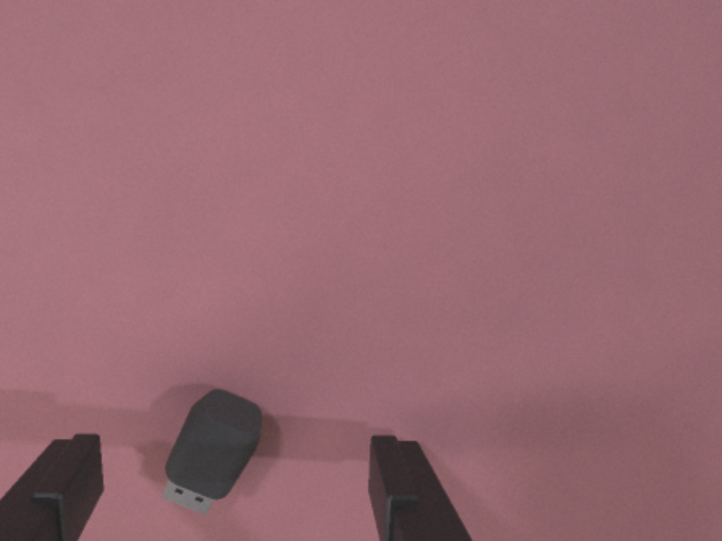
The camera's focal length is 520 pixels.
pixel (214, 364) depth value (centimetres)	10.8
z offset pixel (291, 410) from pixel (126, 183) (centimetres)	2.9
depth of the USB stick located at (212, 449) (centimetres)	10.8
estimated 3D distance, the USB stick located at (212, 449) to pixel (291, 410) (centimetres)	1.9
